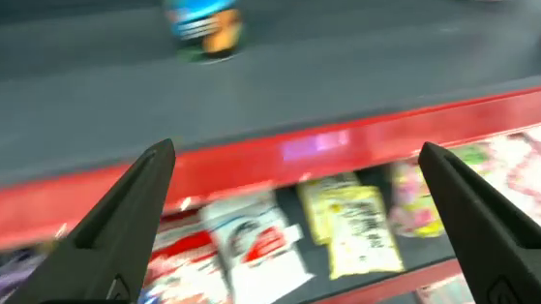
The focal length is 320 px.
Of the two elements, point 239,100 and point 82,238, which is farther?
point 239,100

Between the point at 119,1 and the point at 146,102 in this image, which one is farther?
the point at 119,1

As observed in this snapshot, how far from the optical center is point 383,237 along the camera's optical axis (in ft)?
2.005

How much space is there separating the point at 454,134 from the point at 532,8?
273 mm

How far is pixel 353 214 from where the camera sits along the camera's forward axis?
2.106 feet

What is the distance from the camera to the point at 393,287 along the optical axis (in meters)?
0.585

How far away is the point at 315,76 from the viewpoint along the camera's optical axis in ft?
0.977

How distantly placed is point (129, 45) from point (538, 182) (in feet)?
2.206

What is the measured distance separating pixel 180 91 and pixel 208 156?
87 millimetres

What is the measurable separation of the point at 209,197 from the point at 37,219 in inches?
4.69

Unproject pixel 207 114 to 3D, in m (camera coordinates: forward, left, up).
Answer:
(0.262, 0.051, 0.030)

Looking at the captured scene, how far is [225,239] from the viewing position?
1.910 ft

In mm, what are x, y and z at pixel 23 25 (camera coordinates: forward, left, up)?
(417, 315, 161)

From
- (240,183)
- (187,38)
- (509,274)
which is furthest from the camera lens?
(187,38)

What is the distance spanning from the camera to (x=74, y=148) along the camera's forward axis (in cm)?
23.8

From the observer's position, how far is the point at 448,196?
0.108 meters

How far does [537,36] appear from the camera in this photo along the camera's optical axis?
34.8 cm

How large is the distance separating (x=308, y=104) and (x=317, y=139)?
3.5 cm

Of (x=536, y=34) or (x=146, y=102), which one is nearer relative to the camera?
(x=146, y=102)

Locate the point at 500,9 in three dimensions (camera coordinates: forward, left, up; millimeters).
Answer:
(410, -296, 183)

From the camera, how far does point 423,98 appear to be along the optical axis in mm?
267

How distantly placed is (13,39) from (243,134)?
0.341 m

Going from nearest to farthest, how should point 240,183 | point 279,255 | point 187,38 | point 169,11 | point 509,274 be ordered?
point 509,274 → point 240,183 → point 187,38 → point 169,11 → point 279,255
